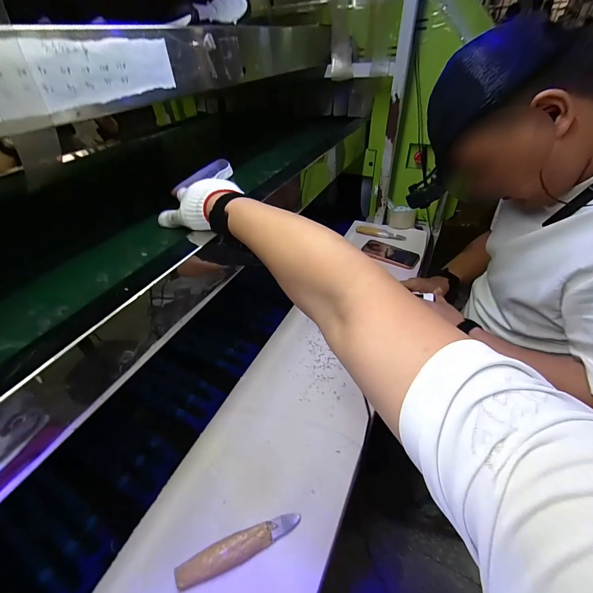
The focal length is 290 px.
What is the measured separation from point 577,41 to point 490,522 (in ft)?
1.741

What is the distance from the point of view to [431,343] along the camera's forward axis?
202mm

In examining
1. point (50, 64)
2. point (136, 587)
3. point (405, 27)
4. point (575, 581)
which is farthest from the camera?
point (405, 27)

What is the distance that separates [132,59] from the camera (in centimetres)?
35.4

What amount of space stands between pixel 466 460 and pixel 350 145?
98.1cm

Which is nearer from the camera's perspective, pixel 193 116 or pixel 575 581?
pixel 575 581

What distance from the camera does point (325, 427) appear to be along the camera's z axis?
1.646 feet

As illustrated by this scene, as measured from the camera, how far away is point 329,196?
3.687 feet

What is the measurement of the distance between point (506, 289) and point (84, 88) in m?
0.677

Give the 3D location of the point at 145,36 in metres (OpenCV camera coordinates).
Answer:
(-0.191, -0.329, 0.364)

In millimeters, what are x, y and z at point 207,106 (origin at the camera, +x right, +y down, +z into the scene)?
(-351, -752, 1138)

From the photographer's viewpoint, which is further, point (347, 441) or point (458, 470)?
point (347, 441)

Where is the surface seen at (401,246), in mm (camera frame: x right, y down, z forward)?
(334, -158, 915)

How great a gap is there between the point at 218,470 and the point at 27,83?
0.533 metres

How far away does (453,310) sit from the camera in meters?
0.550

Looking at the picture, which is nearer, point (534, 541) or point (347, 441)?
point (534, 541)

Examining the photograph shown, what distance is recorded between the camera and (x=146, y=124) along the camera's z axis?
1285 mm

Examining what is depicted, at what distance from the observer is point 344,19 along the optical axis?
78.6cm

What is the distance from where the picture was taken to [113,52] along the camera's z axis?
1.094 ft

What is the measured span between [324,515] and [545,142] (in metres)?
0.602

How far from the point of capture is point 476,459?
15.6cm

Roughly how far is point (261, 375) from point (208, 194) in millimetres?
359

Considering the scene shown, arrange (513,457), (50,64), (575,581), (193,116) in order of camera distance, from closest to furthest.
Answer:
(575,581)
(513,457)
(50,64)
(193,116)
